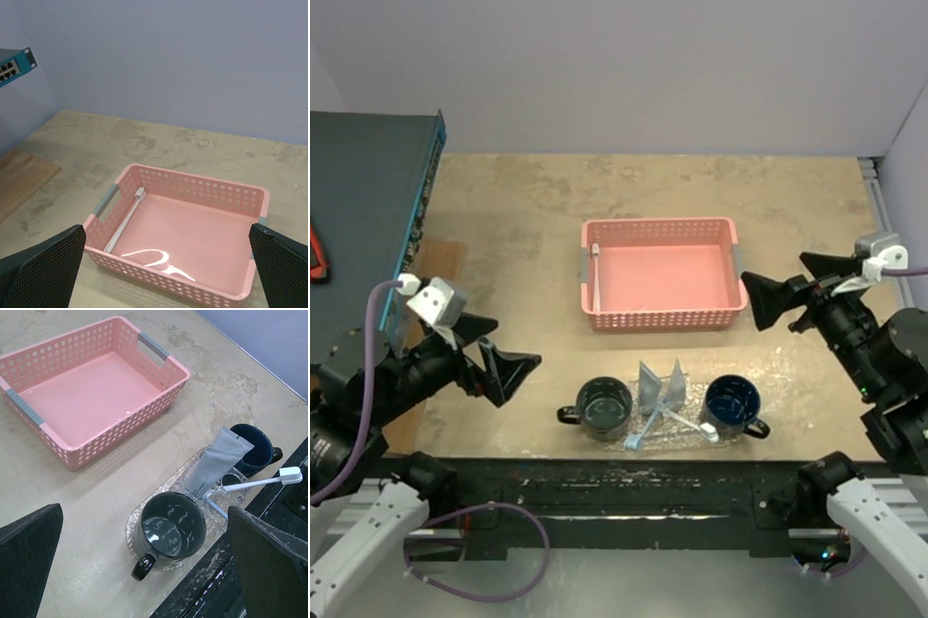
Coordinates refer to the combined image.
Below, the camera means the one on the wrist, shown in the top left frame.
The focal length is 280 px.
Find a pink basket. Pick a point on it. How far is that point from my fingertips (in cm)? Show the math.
Where the fingertips would meet: at (167, 226), depth ≈ 14.6 cm
Pink basket: at (215, 192), depth ≈ 54.8 cm
Forward = object depth - fingertip depth = 54.8 - 14.6 = 40.2 cm
Right of the fingertips ≈ 8.9 cm
Down from the fingertips ≈ 3.3 cm
Total distance = √(forward² + right² + down²) = √(40.2² + 8.9² + 3.3²) = 41.3 cm
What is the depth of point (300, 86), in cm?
61.6
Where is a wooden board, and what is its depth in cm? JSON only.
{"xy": [7, 183], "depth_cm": 72.7}
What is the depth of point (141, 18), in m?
0.677
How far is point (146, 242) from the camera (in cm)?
54.4
